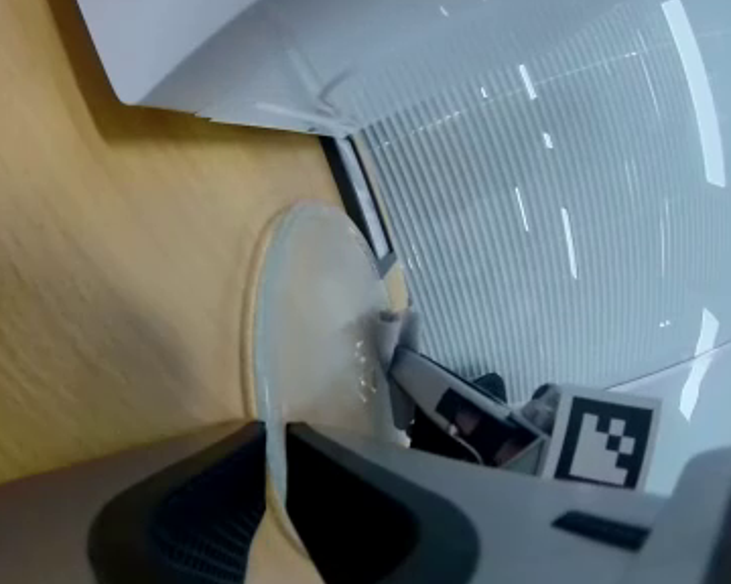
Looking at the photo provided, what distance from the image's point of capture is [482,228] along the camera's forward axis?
2.604 ft

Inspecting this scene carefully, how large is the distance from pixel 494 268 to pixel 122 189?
86.7cm

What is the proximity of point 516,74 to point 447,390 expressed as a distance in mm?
756

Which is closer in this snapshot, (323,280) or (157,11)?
(157,11)

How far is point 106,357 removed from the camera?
0.203 feet

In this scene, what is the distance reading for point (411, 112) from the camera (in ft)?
2.280

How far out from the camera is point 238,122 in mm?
119

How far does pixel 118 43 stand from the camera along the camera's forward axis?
51 millimetres

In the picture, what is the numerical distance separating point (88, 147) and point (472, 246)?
839 millimetres

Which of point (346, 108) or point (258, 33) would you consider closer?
point (258, 33)

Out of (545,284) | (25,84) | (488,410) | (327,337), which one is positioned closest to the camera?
(25,84)

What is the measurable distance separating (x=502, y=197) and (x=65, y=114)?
0.840 m

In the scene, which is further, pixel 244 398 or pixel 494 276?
pixel 494 276

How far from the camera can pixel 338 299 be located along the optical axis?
0.657 ft

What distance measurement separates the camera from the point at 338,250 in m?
0.216

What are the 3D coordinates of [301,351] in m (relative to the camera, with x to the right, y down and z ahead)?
(-0.031, 0.030, 0.150)

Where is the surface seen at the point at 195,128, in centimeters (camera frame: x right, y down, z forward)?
(-7.5, -7.8, 11.7)

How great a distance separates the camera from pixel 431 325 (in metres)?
0.929

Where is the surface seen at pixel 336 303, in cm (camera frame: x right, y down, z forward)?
(-1.8, 0.7, 19.7)

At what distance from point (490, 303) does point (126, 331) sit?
0.905 meters

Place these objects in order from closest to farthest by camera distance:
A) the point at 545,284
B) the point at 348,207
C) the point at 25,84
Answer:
the point at 25,84 < the point at 348,207 < the point at 545,284

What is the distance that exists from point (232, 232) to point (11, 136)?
0.313ft

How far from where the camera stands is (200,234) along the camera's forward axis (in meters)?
0.109
